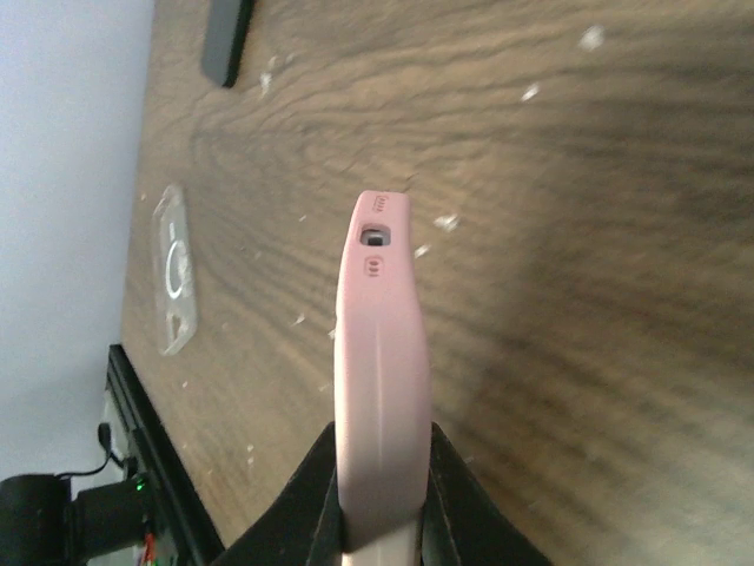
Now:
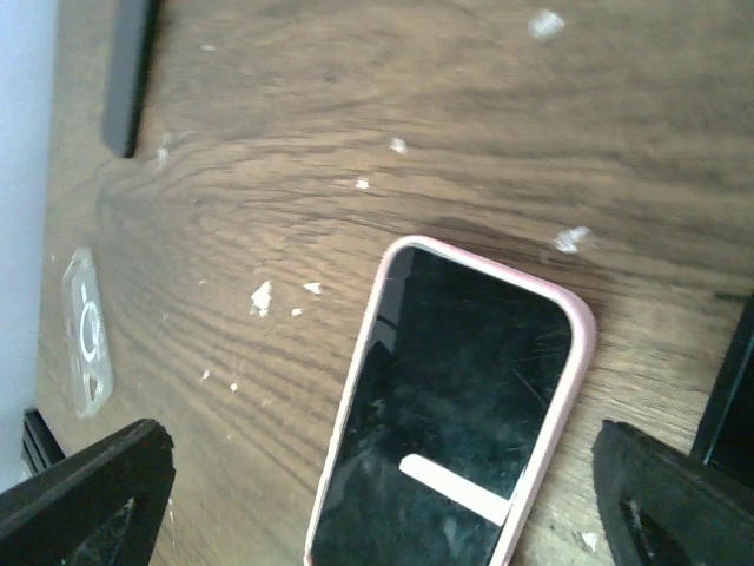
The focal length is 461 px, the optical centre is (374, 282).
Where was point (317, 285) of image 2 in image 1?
[453, 220]
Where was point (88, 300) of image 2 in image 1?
[176, 238]
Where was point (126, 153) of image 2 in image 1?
[226, 83]
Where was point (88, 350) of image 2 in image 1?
[174, 289]
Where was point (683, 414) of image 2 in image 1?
out of view
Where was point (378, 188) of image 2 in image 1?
[556, 96]
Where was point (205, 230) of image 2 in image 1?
[311, 161]
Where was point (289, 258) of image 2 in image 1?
[417, 189]
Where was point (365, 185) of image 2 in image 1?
[536, 95]
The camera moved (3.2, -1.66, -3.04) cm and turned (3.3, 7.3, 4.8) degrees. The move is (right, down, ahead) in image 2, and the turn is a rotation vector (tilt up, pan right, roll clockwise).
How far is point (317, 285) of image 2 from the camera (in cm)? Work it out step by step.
Match in image 1: (453, 220)
Lens distortion: small
Without the rotation = (453, 220) rotated by (-3.3, -7.3, -4.8) degrees = (389, 244)
Disparity in x = 389 - 317 = 72 px
Pixels from centre = 389 - 374 = 15 px
Depth = (focal length × move right - pixels from centre × move ahead) / disparity = (461 × 3.2 - 15 × (-3.04)) / 72 = (1475.2 - (-45.6)) / 72 = 1520.8 / 72 = 21.1 cm
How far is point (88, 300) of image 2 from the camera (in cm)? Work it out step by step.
Match in image 1: (176, 238)
Lens distortion: small
Without the rotation = (176, 238) rotated by (-3.3, -7.3, -4.8) degrees = (101, 283)
Disparity in y = 283 - 300 = -17 px
Pixels from centre = 283 - 282 = 1 px
Depth = (focal length × move down - pixels from centre × move ahead) / disparity = (461 × (-1.66) - 1 × (-3.04)) / (-17) = (-765.26 - (-3.04)) / (-17) = -762.22 / (-17) = 44.8 cm
